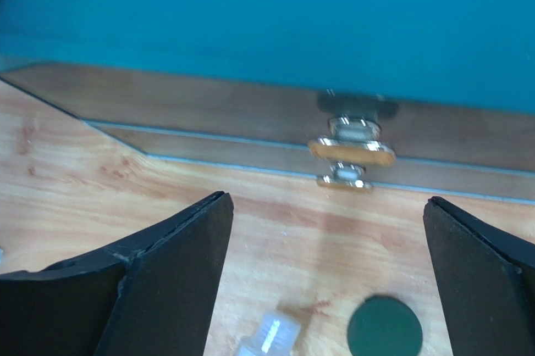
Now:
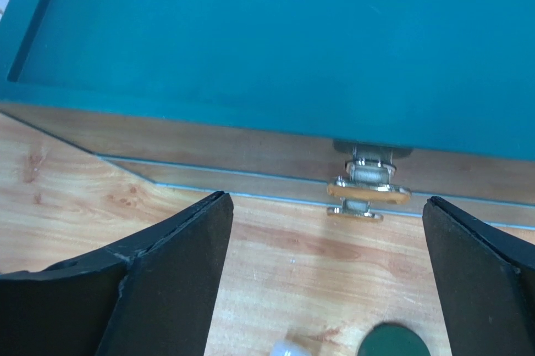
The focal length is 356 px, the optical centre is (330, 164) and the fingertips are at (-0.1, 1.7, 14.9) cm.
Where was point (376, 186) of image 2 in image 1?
[360, 143]
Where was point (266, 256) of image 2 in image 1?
[258, 228]
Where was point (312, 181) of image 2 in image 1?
[299, 145]
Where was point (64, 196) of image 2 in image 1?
[57, 168]
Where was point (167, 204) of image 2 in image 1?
[159, 175]
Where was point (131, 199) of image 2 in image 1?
[123, 171]
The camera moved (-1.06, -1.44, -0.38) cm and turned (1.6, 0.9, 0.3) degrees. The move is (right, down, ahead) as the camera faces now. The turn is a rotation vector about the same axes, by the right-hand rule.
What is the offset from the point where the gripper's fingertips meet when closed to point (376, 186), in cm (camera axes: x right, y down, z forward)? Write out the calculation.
Match in image 1: (360, 143)
Lens distortion: small
Without the rotation = (360, 143) rotated by (-1.6, -0.9, -0.3) degrees = (354, 153)
Parallax in y = 153 − 186 = -33 px
Pixels from centre = 153 − 164 = -11 px
Depth = (focal length × move down − pixels from centre × move ahead) ÷ parallax = (356 × (-1.44) − (-11) × (-0.38)) ÷ (-33) = (-512.64 − 4.18) ÷ (-33) = -516.82 ÷ (-33) = 15.7 cm
Right of the camera = (x − centre x) × depth ÷ focal length = (376 − 330) × 15.7 ÷ 356 = 2.0 cm
Down from the camera = (y − centre y) × depth ÷ focal length = (186 − 164) × 15.7 ÷ 356 = 1.0 cm
From the fingertips = (right, down, depth) − fingertips = (2.0, 1.0, 15.7) − (-0.1, 1.7, 14.9) = (2.1, -0.7, 0.8) cm
If I closed now, would that point be between the fingertips? maybe
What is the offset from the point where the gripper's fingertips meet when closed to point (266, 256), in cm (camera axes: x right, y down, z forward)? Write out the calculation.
Match in image 1: (258, 228)
Lens distortion: small
Without the rotation = (258, 228) rotated by (-1.6, -0.9, -0.3) degrees = (252, 239)
Parallax in y = 239 − 256 = -17 px
Pixels from centre = 239 − 164 = 75 px
Depth = (focal length × move down − pixels from centre × move ahead) ÷ parallax = (356 × (-1.44) − 75 × (-0.38)) ÷ (-17) = (-512.64 − (-28.5)) ÷ (-17) = -484.14 ÷ (-17) = 28.5 cm
Right of the camera = (x − centre x) × depth ÷ focal length = (266 − 330) × 28.5 ÷ 356 = -5.1 cm
Down from the camera = (y − centre y) × depth ÷ focal length = (256 − 164) × 28.5 ÷ 356 = 7.4 cm
From the fingertips = (right, down, depth) − fingertips = (-5.1, 7.4, 28.5) − (-0.1, 1.7, 14.9) = (-5.0, 5.7, 13.6) cm
If I closed now, would that point be between the fingertips? no
